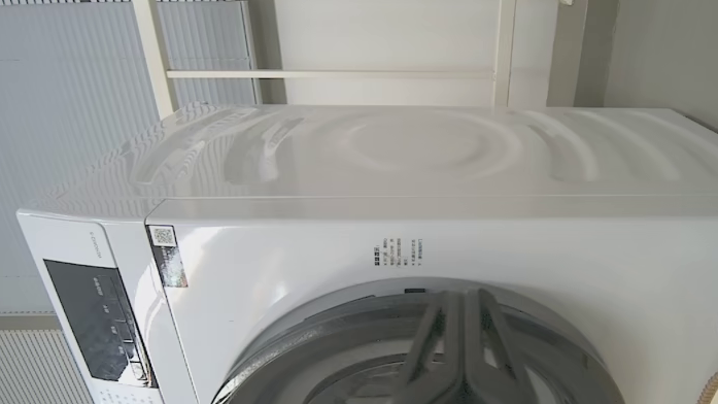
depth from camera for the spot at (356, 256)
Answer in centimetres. 45 cm.
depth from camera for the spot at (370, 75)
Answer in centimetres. 107 cm.
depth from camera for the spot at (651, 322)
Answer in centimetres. 46 cm.
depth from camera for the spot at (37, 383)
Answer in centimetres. 161 cm.
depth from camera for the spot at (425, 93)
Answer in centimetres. 110 cm.
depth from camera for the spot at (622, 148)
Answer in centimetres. 51 cm.
